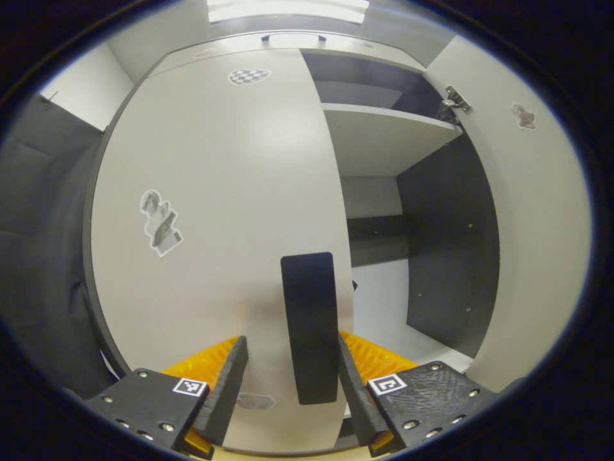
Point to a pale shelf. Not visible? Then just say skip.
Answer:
[384, 138]
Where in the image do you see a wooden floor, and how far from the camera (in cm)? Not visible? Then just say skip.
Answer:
skip
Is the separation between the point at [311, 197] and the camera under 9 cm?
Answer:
no
